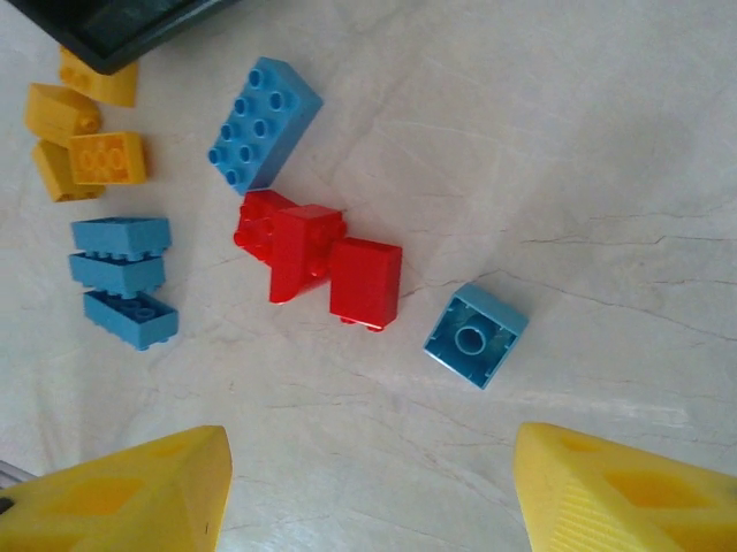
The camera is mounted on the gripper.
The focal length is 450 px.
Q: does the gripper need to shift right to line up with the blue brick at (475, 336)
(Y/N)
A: Y
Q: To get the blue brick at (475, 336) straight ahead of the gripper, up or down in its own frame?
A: down
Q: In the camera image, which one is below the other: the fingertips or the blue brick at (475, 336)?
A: the fingertips
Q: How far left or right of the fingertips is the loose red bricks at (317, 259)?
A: left 1.0 inches
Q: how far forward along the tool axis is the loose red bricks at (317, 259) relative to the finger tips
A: 5.2 inches
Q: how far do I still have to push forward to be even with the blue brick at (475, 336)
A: 3.8 inches
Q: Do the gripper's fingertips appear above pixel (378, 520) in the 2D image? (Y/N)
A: Y
